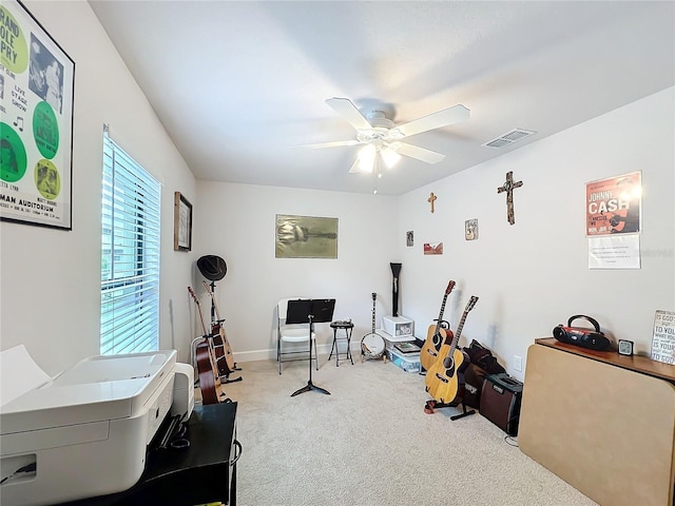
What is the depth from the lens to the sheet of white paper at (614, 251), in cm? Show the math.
Edge pixels: (587, 251), (640, 251)
True span parallel to the image plane ~ 34.5 cm
Span in pixels = 640 - 587 = 53 px
Focal length ~ 300 px
Distance = focal length * true span / span in pixels = 300 * 34.5 / 53 = 195.3 cm
